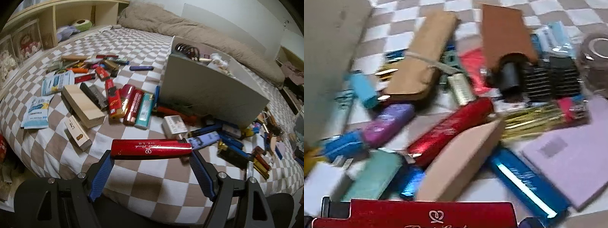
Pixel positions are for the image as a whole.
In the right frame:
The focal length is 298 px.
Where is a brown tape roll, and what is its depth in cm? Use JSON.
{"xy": [605, 61], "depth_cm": 20.4}
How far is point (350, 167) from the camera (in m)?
0.259
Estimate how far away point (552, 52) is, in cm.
26.2
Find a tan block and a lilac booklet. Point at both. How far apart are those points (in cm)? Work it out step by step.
Tan block: pixel (458, 164), depth ~ 20.8 cm
Lilac booklet: pixel (588, 155), depth ~ 19.3 cm
Difference across the image ~ 9.6 cm
Depth difference = 20.8 - 19.3 = 1.5 cm
Distance = sqrt(difference across the image**2 + depth difference**2) = sqrt(9.6**2 + 1.5**2) = 9.7 cm
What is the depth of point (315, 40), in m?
0.288
